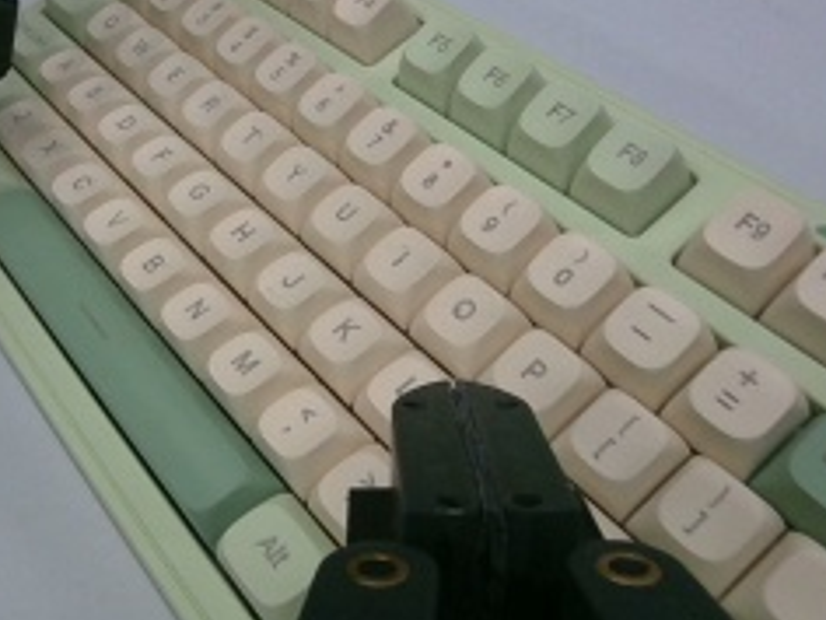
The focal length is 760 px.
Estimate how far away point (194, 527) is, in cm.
14.1
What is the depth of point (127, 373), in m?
0.158
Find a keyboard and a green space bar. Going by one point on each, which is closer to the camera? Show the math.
Keyboard: pixel (281, 204), depth ≈ 17.3 cm
Green space bar: pixel (204, 464), depth ≈ 14.4 cm
Depths: 14.4 < 17.3
Answer: green space bar
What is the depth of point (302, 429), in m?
0.142
